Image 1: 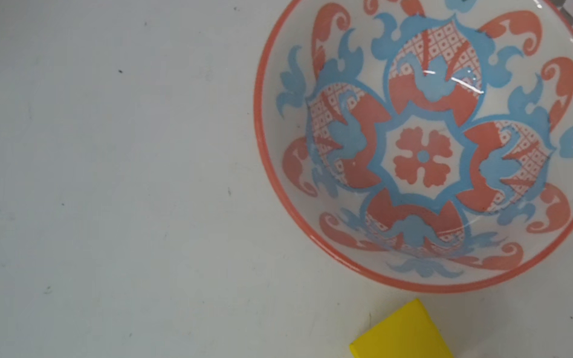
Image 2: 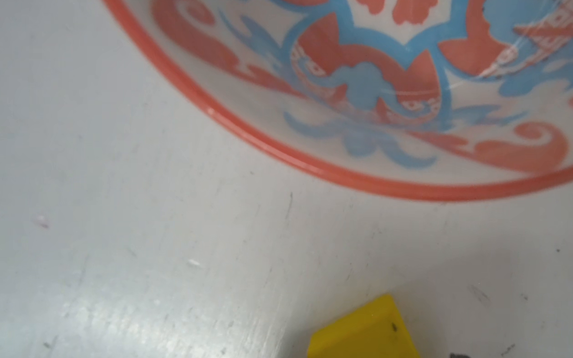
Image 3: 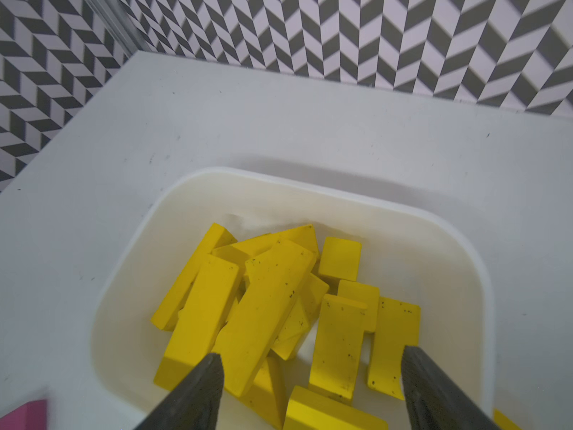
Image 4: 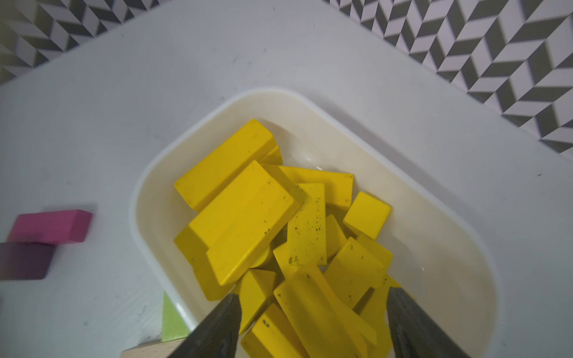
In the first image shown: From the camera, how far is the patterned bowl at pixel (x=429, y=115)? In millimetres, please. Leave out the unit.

180

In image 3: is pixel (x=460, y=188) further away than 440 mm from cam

no

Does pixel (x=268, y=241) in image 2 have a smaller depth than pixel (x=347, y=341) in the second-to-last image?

yes

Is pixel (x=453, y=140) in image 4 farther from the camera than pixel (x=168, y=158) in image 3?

no

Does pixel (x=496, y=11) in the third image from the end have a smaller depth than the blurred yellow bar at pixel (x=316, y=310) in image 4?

yes

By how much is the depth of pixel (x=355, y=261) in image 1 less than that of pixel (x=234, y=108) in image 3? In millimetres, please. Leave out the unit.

220

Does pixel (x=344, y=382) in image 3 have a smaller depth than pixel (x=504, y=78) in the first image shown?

yes

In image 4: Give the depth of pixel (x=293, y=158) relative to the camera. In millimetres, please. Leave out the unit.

229

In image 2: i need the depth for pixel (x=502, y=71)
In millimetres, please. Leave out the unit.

85

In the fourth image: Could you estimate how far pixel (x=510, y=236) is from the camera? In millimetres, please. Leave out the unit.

204

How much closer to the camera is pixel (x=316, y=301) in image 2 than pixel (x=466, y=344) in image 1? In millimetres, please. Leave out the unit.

58

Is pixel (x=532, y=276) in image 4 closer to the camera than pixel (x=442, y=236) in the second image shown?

no

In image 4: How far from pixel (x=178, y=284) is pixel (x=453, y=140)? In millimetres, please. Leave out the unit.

314

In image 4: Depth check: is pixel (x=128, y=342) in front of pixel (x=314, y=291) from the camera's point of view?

no

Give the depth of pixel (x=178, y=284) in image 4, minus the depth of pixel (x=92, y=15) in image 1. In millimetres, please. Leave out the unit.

-105

